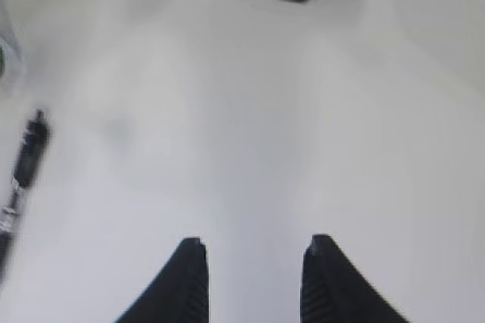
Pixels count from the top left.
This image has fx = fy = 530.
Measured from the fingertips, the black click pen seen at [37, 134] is 312 millimetres away.
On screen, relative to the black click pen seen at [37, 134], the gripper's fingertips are lower.
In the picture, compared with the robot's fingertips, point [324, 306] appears lower.
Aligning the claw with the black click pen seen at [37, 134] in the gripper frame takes 150 millimetres left and 84 millimetres down.
